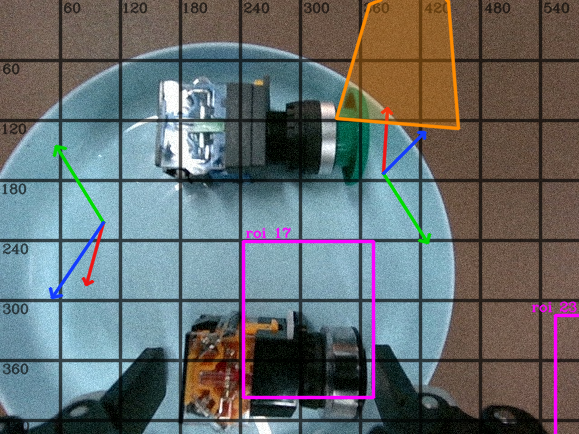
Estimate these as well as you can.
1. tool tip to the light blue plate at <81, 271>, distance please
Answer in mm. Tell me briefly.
90 mm from the fingertips.
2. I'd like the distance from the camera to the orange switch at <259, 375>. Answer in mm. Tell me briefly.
129 mm.
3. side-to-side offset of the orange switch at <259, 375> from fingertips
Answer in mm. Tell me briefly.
About 2 mm to the left, I think.
